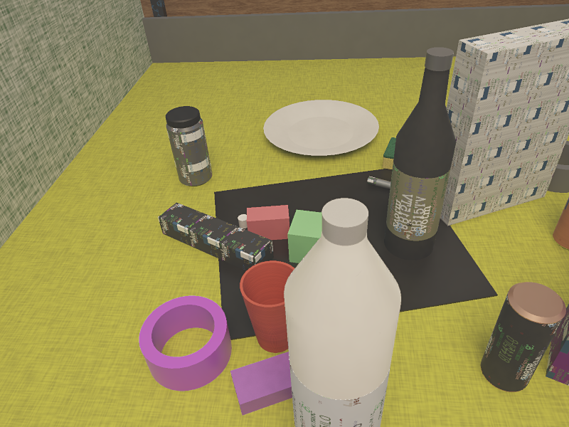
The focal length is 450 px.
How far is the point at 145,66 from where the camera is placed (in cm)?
133.7

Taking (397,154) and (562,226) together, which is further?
(562,226)

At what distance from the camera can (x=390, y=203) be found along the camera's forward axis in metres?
0.651

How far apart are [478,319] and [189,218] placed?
1.475ft

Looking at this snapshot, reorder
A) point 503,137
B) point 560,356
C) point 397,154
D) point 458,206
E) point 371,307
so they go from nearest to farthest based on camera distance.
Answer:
point 371,307, point 560,356, point 397,154, point 503,137, point 458,206

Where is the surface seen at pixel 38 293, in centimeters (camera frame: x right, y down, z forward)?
(-36.8, 11.9, 67.3)

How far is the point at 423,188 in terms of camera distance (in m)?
0.597

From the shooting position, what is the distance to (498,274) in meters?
0.654

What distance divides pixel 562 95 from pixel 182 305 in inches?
23.81

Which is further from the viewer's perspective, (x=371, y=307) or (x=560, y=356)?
(x=560, y=356)

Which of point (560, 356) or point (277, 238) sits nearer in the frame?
point (560, 356)

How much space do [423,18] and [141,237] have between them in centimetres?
97.8

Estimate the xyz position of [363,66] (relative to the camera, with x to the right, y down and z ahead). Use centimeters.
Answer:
(22.5, -41.7, 128.0)

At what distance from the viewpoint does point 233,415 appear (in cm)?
51.2

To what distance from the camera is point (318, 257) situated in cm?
30.8

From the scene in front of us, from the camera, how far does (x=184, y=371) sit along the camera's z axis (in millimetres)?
510

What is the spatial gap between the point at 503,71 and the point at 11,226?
809 millimetres

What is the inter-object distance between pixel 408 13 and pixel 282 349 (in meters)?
1.042

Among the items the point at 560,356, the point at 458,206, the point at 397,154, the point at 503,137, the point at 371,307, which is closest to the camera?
the point at 371,307

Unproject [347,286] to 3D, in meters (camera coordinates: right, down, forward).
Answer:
(0.042, 0.049, 0.301)

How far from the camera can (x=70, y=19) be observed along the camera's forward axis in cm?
94.9

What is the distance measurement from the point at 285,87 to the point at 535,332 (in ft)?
3.001

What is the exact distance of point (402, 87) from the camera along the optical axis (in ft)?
3.795
